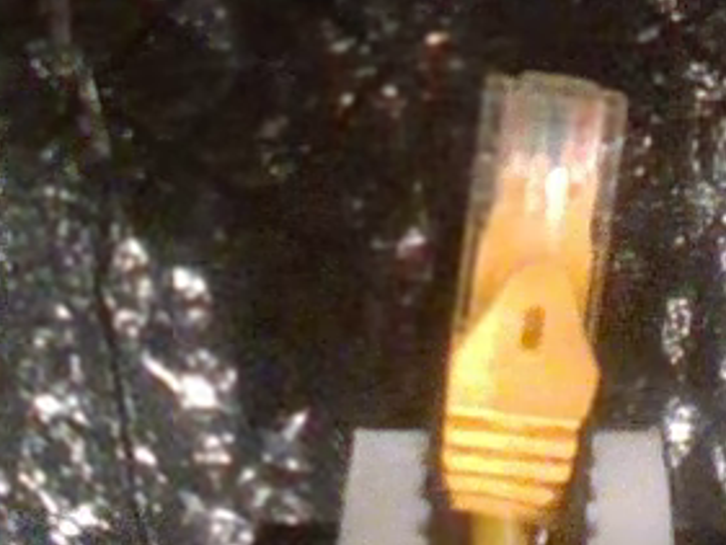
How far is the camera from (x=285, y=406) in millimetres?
149

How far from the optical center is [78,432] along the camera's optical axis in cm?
14.7

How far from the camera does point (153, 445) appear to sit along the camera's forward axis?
149mm

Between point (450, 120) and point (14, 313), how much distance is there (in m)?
0.041

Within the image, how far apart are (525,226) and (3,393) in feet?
0.161

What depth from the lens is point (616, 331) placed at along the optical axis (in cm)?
14.9

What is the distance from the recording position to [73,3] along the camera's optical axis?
0.125 metres

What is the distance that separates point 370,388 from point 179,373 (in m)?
0.018

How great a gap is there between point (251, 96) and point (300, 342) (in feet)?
0.083

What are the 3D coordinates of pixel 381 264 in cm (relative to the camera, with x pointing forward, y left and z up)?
(14.2, -0.2, 0.1)

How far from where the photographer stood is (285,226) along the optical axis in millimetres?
138

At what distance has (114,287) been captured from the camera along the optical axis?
0.139 meters

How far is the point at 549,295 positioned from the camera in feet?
0.406

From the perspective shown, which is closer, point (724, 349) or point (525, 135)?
point (525, 135)

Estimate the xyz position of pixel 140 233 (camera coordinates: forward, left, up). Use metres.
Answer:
(0.137, 0.019, 0.003)

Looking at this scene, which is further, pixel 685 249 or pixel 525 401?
pixel 685 249

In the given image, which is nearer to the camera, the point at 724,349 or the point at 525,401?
the point at 525,401

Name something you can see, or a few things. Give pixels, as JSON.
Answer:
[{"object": "cable", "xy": [520, 373]}]
